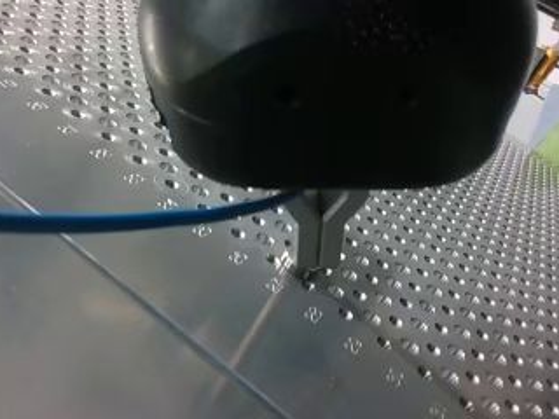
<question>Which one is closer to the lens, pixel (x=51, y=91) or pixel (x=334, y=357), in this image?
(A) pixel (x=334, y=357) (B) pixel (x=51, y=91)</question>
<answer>A</answer>
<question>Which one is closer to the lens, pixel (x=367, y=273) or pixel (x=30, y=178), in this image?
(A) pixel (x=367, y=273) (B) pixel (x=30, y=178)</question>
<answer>B</answer>
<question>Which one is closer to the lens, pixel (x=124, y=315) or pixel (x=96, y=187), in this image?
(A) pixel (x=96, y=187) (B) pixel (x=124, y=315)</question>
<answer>B</answer>
